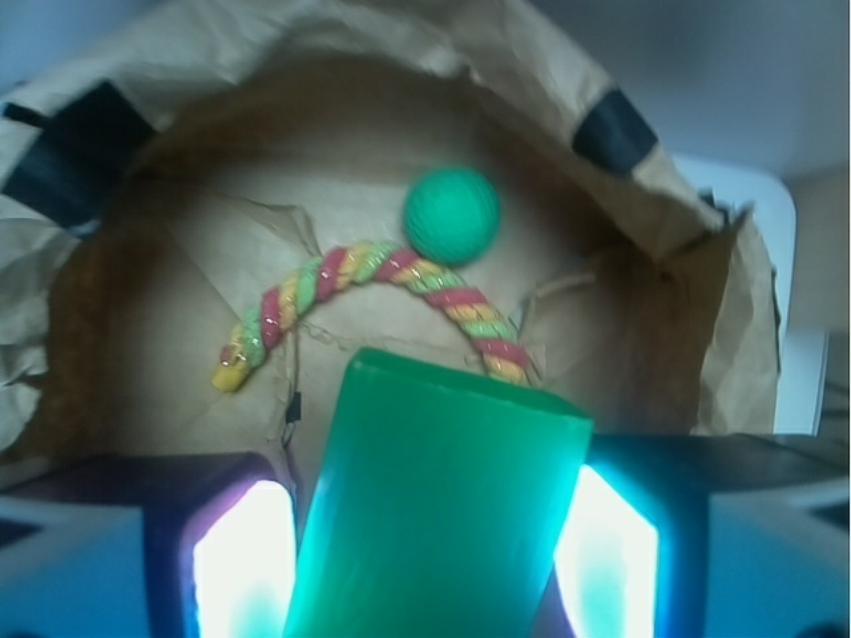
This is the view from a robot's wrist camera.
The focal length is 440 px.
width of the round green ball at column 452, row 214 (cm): 4
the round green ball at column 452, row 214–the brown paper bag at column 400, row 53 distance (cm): 7
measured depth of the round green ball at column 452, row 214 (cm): 18
